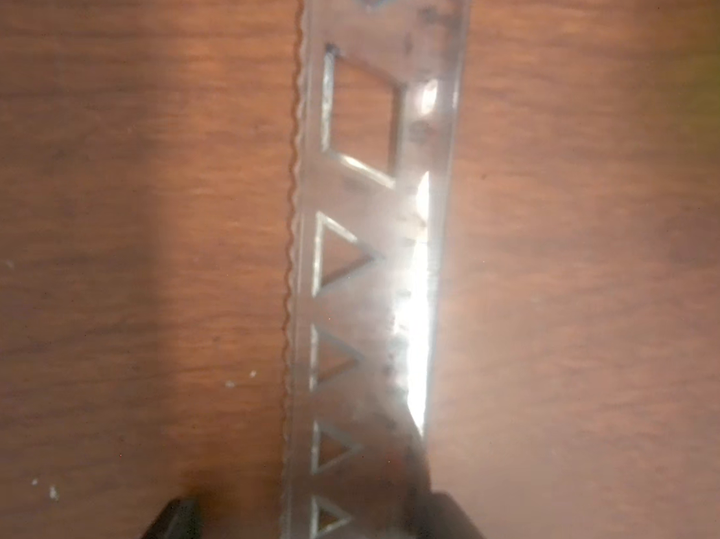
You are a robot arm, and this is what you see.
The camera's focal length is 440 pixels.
Input: For alignment with the ruler at column 369, row 210, would you move the gripper left or right?
Output: Right
Input: how far do I still have to push forward to be even with the ruler at column 369, row 210
Measure in cm.
Output: About 1.8 centimetres
